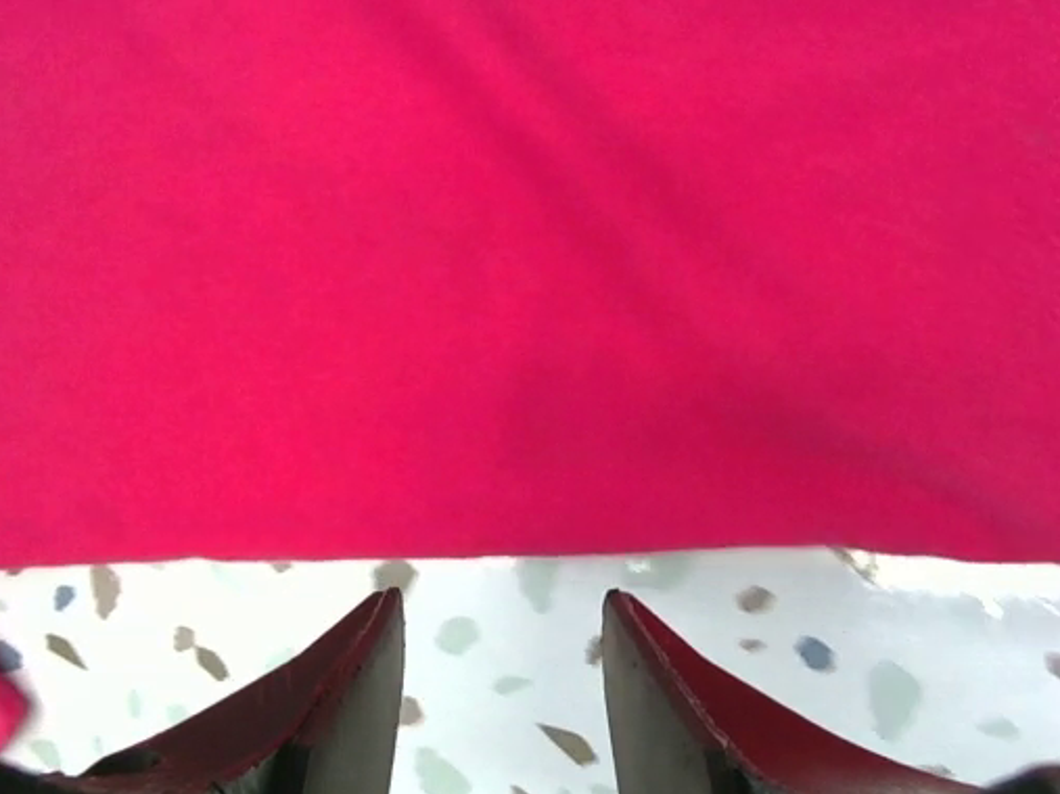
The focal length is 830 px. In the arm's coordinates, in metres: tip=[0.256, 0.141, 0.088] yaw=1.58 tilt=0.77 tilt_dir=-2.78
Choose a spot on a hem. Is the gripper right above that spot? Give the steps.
Hem: pixel (492, 540)
Going straight down, the gripper lands at: (590, 533)
Gap right in the picture ≈ -0.028 m
Gap up in the picture ≈ -0.004 m
Picture right, in the arm's axes = (cos(yaw), sin(yaw)) = (cos(1.58), sin(1.58)) = (-0.009, 1.000)
Picture up, in the arm's axes = (-sin(yaw), cos(yaw)) = (-1.000, -0.009)
Move = gap right × picture right + gap up × picture up = -0.028 × (-0.009, 1.000) + (-0.004) × (-1.000, -0.009) = (0.004, -0.028) m
New position = tip + move = (0.256, 0.141) + (0.004, -0.028) = (0.260, 0.113) m
Length of the move = √(0.004² + (-0.028)²) = 0.028 m
Lined up (within 0.02 m)? 0.028 ≥ 0.02, so no
